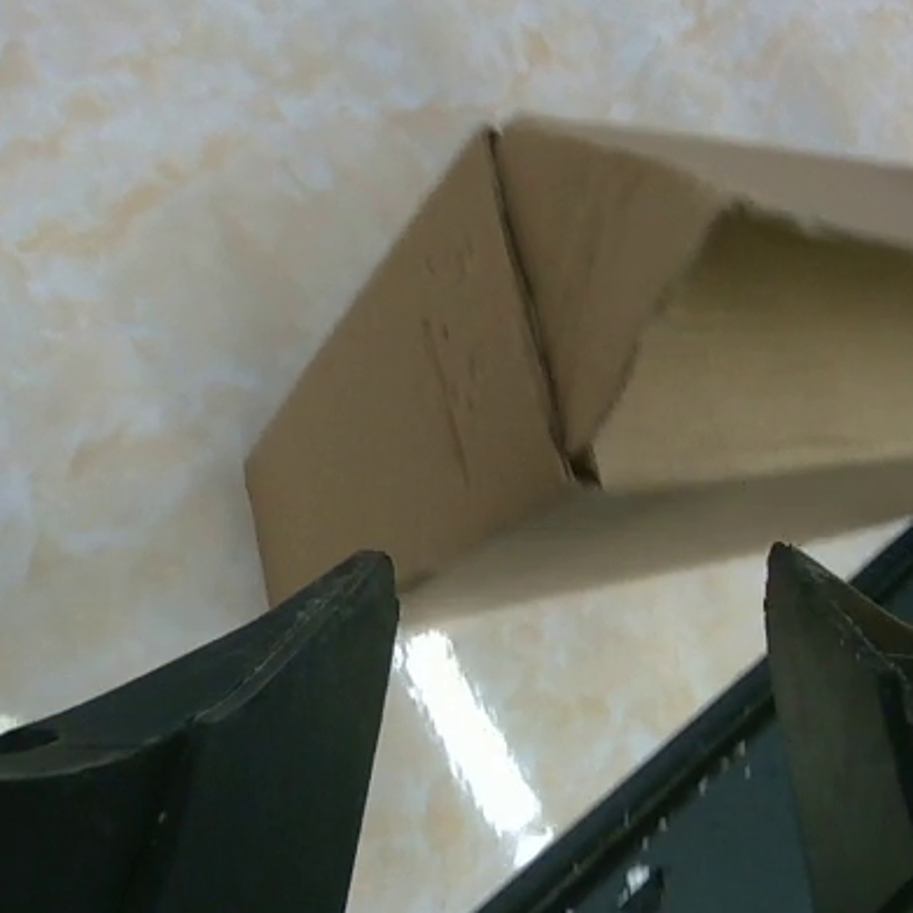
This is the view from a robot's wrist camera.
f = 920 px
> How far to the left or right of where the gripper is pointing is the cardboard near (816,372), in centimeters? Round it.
Right: 4 centimeters.
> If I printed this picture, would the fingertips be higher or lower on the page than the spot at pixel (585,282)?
Lower.
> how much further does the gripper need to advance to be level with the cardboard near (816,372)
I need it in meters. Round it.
Approx. 0.03 meters.
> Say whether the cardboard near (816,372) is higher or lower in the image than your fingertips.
Higher.
